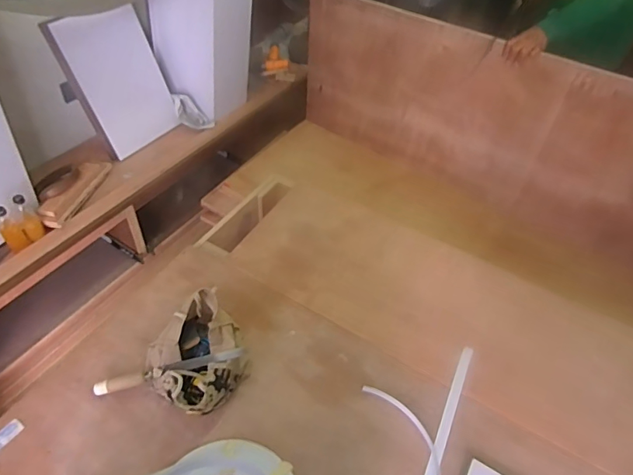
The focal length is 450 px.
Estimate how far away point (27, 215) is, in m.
1.376
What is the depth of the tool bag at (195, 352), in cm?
88.4
